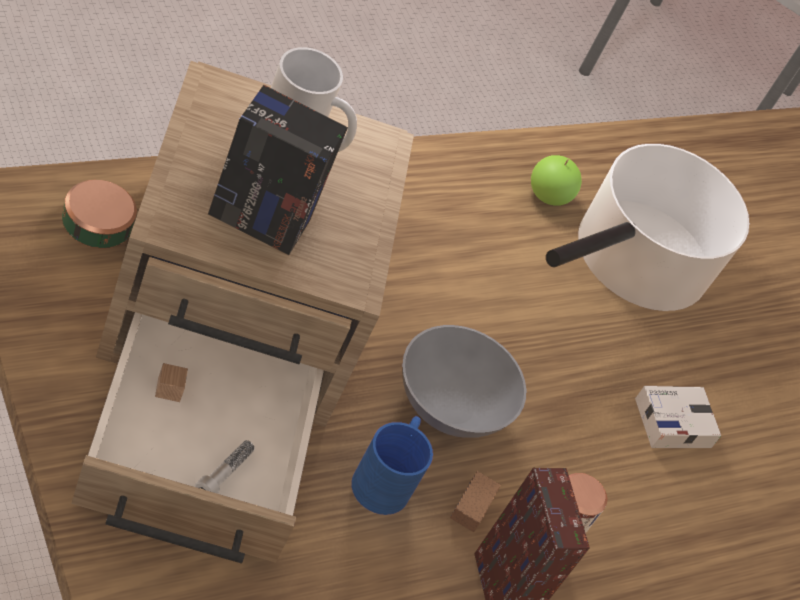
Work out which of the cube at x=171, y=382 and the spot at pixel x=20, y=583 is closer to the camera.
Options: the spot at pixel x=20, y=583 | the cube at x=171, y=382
the cube at x=171, y=382
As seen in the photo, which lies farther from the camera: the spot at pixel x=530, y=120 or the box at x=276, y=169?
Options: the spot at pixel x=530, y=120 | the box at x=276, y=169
the spot at pixel x=530, y=120
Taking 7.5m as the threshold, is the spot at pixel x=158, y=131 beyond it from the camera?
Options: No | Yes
No
